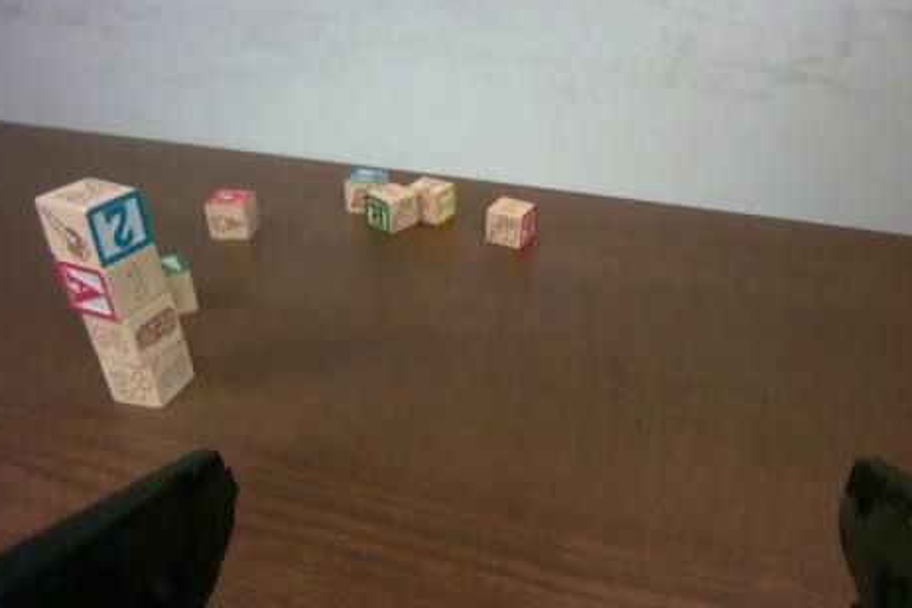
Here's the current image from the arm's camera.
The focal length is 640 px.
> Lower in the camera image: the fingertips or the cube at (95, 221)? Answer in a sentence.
The fingertips are lower in the camera image.
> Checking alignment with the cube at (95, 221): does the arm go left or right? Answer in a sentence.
Compared with the jaws, the cube at (95, 221) is off to the left.
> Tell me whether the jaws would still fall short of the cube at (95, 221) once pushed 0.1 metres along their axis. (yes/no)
Yes
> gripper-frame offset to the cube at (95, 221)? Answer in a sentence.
Using the gripper's own axes, the move from the fingertips to the cube at (95, 221) is 0.197 metres left, 0.034 metres down and 0.190 metres forward.
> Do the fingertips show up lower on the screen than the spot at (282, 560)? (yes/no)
No.
